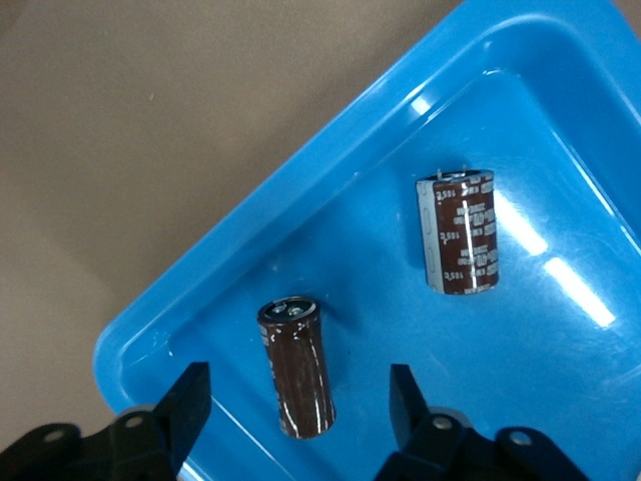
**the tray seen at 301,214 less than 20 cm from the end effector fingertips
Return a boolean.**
true

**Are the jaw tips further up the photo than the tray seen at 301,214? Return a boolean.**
False.

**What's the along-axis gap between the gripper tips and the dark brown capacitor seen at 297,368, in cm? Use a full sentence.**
The approach-axis offset between the TCP and the dark brown capacitor seen at 297,368 is 1.0 cm.

